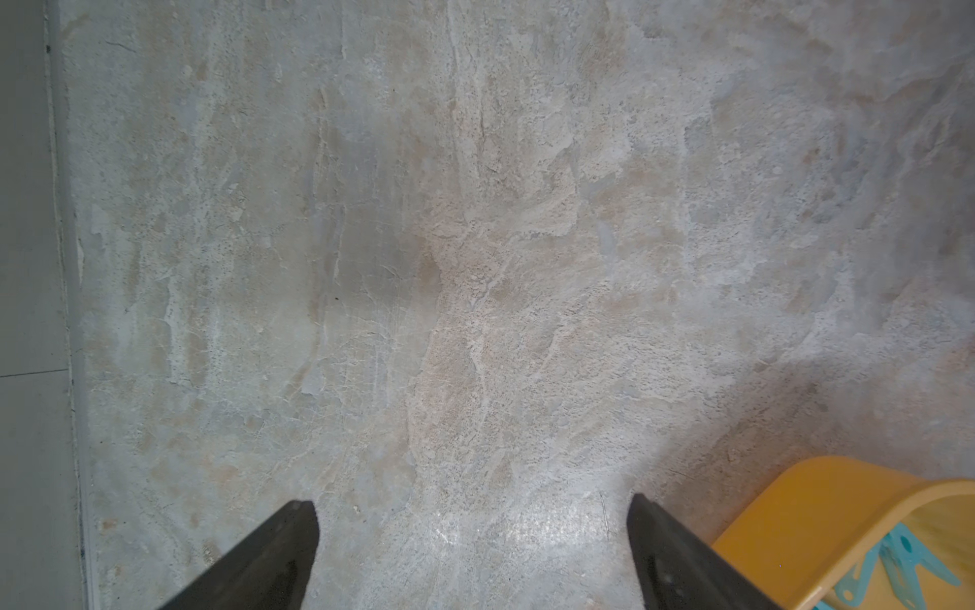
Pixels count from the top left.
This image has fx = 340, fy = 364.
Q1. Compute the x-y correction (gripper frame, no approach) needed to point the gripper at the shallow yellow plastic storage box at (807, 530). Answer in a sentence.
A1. To center the shallow yellow plastic storage box at (807, 530) on the tool axis, the gripper moves 15.7 cm to the right and 7.0 cm down.

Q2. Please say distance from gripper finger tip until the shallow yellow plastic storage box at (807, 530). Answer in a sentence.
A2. The distance from the fingertips to the shallow yellow plastic storage box at (807, 530) is 17.6 cm.

